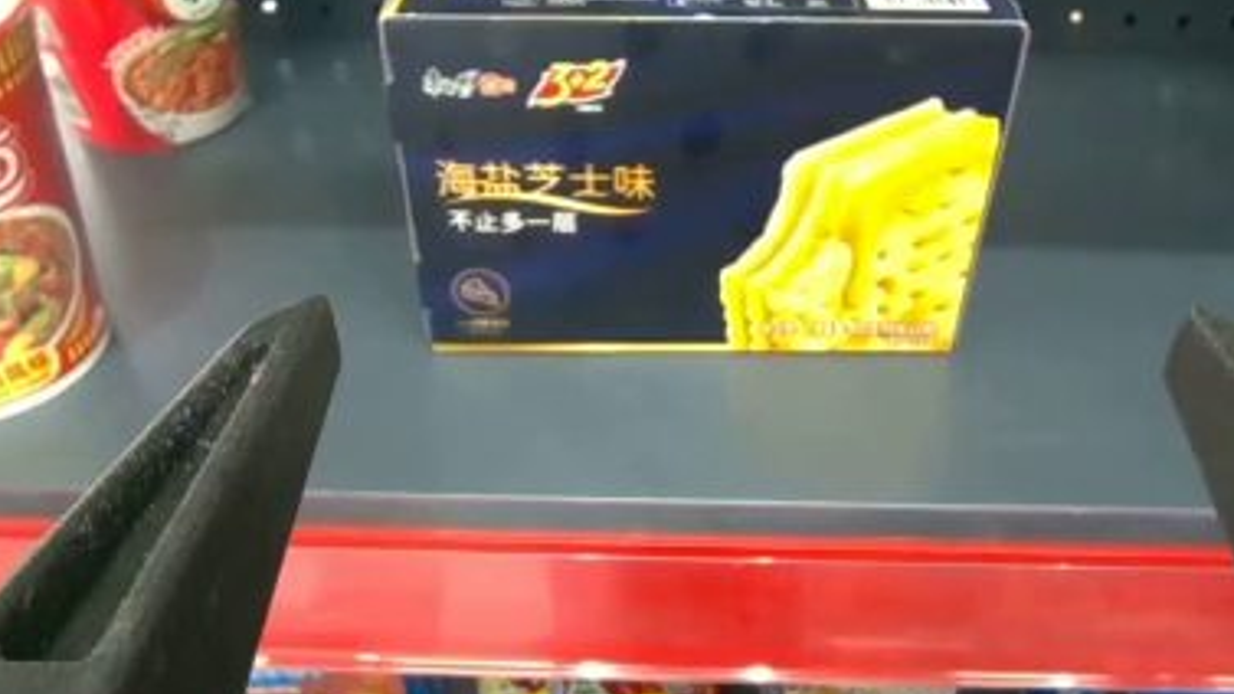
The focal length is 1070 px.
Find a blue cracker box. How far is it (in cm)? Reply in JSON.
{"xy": [702, 145], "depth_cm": 27.9}
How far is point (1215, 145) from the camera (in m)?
0.421
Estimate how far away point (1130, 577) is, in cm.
26.9
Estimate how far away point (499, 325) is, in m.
0.313
